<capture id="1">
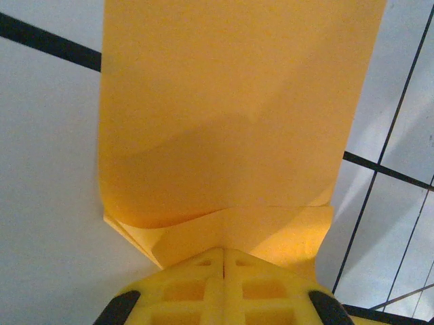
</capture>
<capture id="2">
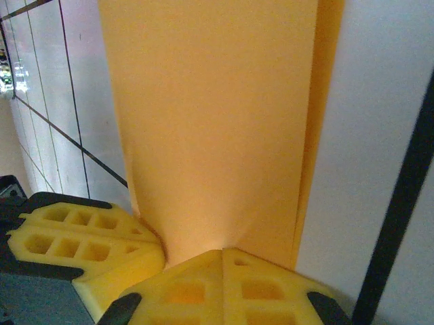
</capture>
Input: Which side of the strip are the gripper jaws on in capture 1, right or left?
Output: right
